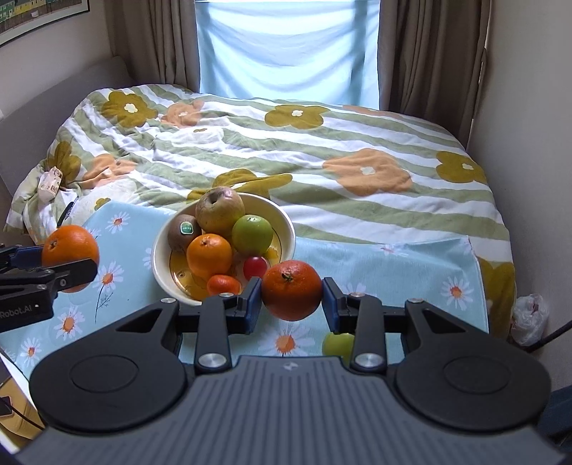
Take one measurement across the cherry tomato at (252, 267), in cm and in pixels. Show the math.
Physical span ≈ 3.2 cm
Edge pixels: (242, 270), (267, 264)
Span in the image = √((267 - 242)² + (270 - 264)²) = 26 px
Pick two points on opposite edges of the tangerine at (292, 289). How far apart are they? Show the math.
Physical span ≈ 3.1 cm
Edge pixels: (292, 260), (292, 321)
Span in the image = 321 - 260 = 61 px
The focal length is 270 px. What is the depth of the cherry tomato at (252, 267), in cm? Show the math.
Distance = focal length · physical span / span in the image = 270 · 3.2 / 26 = 33.2 cm
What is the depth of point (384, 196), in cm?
72.3
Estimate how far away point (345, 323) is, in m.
0.094
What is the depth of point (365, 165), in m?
0.829
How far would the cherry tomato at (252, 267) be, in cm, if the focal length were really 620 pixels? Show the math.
Distance = focal length · physical span / span in the image = 620 · 3.2 / 26 = 76.3 cm
